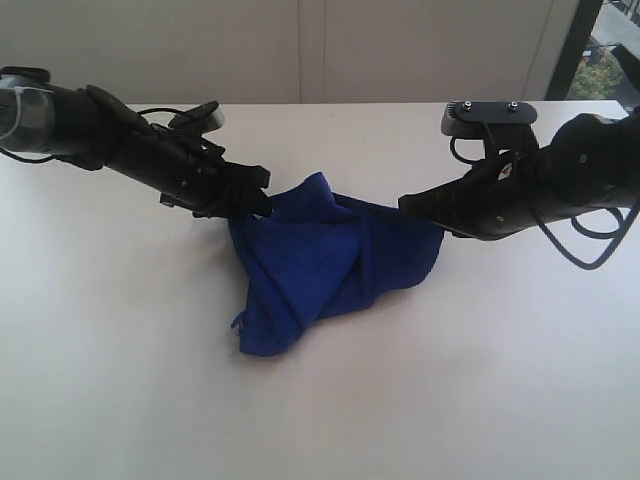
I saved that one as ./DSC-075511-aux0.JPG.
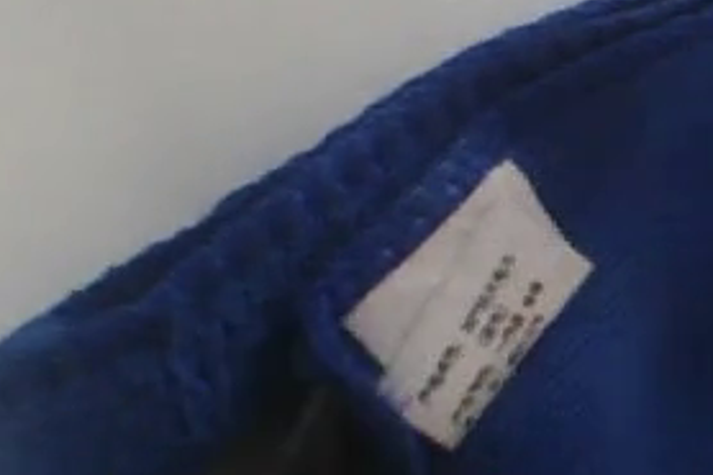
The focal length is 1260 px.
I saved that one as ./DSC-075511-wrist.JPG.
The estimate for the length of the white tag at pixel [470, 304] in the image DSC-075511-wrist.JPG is 0.027 m.
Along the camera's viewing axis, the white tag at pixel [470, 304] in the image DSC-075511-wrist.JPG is 0.131 m out.
